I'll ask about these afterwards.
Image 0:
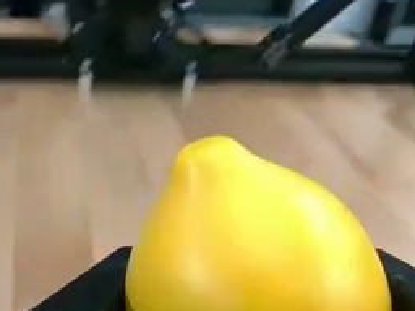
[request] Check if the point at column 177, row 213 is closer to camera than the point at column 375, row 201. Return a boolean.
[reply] True
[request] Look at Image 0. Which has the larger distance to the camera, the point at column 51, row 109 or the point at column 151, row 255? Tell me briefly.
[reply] the point at column 51, row 109
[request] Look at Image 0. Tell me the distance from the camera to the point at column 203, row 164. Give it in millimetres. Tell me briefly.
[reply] Estimated at 76 mm.
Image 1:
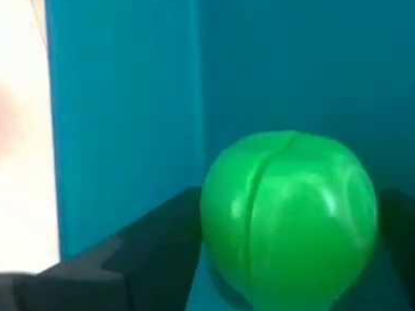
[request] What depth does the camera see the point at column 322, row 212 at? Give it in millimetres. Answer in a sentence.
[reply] The depth is 81 mm.
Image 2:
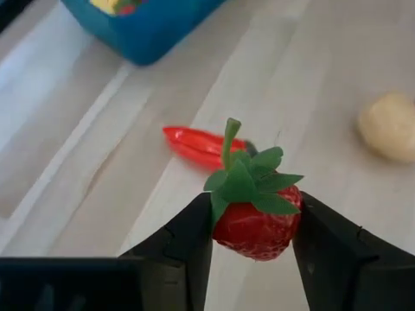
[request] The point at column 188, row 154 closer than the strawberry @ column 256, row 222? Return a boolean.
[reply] False
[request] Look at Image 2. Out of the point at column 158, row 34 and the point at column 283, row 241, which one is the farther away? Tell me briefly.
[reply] The point at column 158, row 34.
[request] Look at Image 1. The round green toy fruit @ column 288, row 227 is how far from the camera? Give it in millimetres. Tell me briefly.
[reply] About 82 mm.
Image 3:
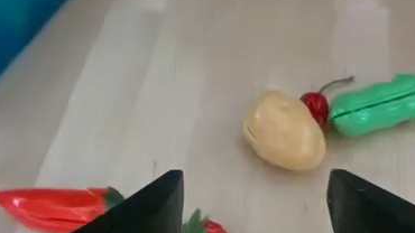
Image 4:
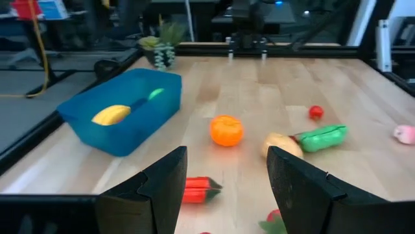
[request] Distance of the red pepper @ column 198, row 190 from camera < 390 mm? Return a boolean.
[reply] True
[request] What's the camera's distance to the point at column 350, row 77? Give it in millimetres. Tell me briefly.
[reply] 537 mm or so.
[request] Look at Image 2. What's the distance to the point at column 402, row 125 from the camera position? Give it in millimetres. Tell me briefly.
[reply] Around 193 mm.
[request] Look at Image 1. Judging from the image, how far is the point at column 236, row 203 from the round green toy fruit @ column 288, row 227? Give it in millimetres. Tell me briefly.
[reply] Around 14 mm.
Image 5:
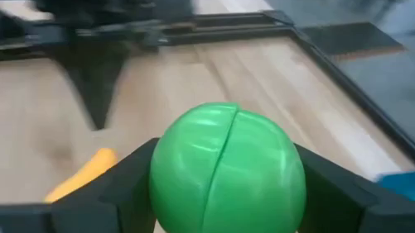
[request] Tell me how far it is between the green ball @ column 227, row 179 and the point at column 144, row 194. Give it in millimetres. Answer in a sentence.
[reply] My estimate is 25 mm.
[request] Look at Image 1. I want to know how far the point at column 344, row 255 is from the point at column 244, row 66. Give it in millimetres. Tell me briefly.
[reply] Around 78 mm, point to point.
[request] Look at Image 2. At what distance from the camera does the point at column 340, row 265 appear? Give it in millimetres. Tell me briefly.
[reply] Roughly 61 mm from the viewpoint.
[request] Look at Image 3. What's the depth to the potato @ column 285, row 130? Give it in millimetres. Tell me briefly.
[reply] Looks like 220 mm.
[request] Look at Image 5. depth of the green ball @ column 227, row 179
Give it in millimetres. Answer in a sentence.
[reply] I'd say 69 mm.
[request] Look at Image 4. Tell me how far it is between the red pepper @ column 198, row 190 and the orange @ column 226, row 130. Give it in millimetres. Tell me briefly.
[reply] approx 107 mm
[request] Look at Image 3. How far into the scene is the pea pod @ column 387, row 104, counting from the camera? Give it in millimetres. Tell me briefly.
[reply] Looks like 236 mm.
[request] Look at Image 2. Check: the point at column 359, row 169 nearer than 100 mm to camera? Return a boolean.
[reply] False
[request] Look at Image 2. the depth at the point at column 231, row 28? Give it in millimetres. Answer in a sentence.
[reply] It's 284 mm away.
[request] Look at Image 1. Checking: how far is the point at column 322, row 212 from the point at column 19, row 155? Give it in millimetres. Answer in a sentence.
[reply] That's roughly 136 mm.
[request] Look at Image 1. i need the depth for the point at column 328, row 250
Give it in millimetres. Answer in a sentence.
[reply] It's 82 mm away.
